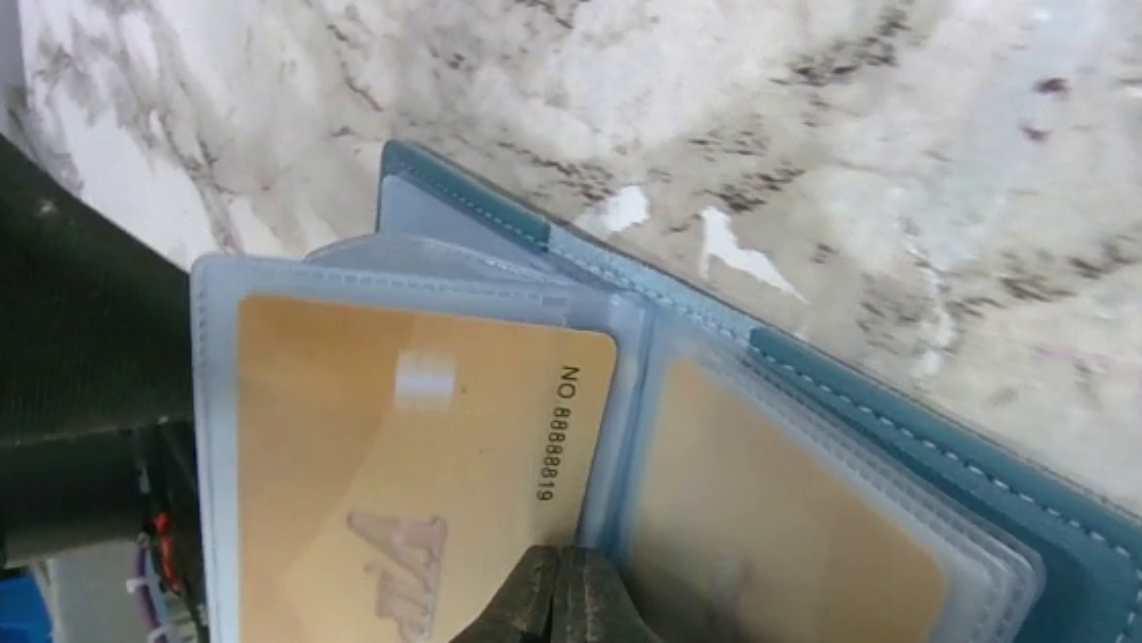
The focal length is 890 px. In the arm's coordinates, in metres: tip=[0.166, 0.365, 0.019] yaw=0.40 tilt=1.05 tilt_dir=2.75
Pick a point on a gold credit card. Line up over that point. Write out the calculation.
Gold credit card: pixel (417, 415)
Spot straight below the gripper: (601, 552)
Error right in the image ≈ -0.002 m
Error up in the image ≈ 0.028 m
Image right, in the arm's axes = (cos(yaw), sin(yaw)) = (cos(0.40), sin(0.40)) = (0.921, 0.389)
Image up, in the arm's axes = (-sin(yaw), cos(yaw)) = (-0.389, 0.921)
Move = error right * image right + error up * image up = -0.002 * (0.921, 0.389) + 0.028 * (-0.389, 0.921) = (-0.013, 0.025) m
Goal = tip + move = (0.166, 0.365) + (-0.013, 0.025) = (0.153, 0.390) m
Length of the move = sqrt((-0.013)^2 + 0.025^2) = 0.028 m
Lined up to begin with (within 0.02 m)? 0.028 >= 0.02, so no
